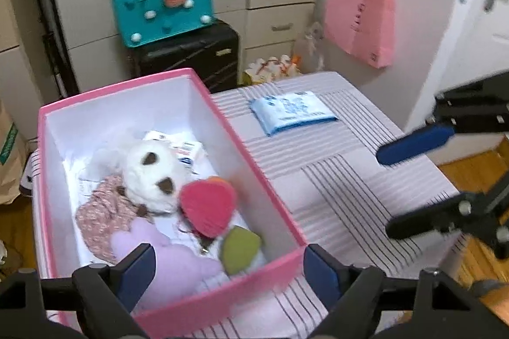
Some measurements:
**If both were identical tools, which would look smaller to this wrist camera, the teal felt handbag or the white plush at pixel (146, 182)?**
the teal felt handbag

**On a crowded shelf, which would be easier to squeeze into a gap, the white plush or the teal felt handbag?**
the white plush

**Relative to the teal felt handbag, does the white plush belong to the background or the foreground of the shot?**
the foreground

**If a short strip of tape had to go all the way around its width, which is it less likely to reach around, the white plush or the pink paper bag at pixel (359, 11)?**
the pink paper bag

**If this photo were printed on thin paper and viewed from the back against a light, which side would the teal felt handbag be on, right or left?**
right

